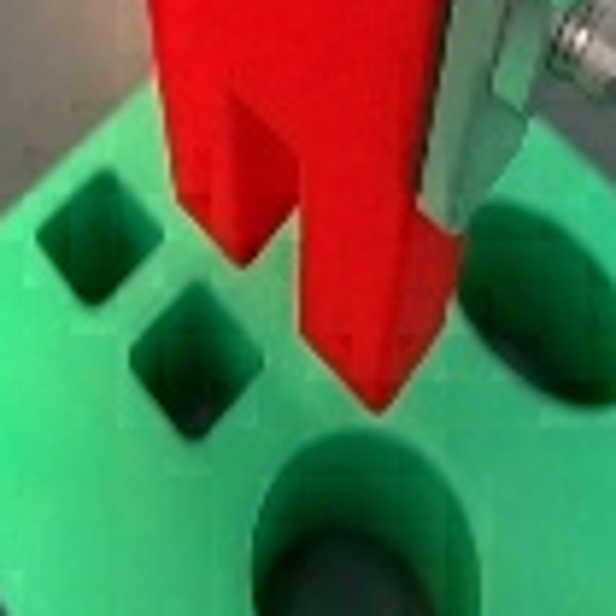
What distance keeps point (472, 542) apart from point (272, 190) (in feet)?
0.266

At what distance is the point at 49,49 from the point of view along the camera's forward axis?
0.334 metres

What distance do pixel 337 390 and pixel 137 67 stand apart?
14.7 cm

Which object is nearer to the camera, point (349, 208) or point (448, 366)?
point (349, 208)

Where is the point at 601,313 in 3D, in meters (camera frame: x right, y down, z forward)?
(0.081, 0.001, 0.260)

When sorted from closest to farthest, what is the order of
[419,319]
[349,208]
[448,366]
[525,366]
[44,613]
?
[349,208]
[419,319]
[44,613]
[448,366]
[525,366]

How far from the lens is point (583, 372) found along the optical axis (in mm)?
276

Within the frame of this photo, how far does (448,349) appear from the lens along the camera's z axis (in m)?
0.240

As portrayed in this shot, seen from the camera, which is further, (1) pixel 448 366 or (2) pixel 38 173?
(2) pixel 38 173

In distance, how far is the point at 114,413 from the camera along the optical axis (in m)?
0.227

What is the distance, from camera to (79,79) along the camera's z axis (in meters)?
0.329

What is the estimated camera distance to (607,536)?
223mm

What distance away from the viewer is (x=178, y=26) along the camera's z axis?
6.31 inches

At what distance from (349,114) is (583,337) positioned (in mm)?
154

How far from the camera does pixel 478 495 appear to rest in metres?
0.225

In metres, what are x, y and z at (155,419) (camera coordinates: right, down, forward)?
(-0.038, 0.020, 0.227)

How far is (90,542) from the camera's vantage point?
0.215 metres

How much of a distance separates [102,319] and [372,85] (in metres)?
0.127

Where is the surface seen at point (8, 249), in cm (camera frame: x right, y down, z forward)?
(-8.1, -1.2, 24.3)

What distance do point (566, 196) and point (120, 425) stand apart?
13.1 cm

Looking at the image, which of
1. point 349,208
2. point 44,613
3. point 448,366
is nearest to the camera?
point 349,208

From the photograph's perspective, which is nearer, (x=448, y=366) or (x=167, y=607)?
(x=167, y=607)

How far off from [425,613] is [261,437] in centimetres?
7.0
